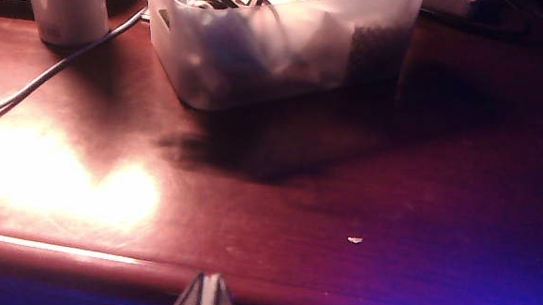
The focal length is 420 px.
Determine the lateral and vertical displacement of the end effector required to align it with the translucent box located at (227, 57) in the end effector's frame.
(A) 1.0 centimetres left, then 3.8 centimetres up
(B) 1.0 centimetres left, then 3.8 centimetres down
(B) 1.0 centimetres left, then 3.8 centimetres down
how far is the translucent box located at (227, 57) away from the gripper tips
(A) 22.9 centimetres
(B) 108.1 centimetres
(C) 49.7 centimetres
(A) 22.9 centimetres
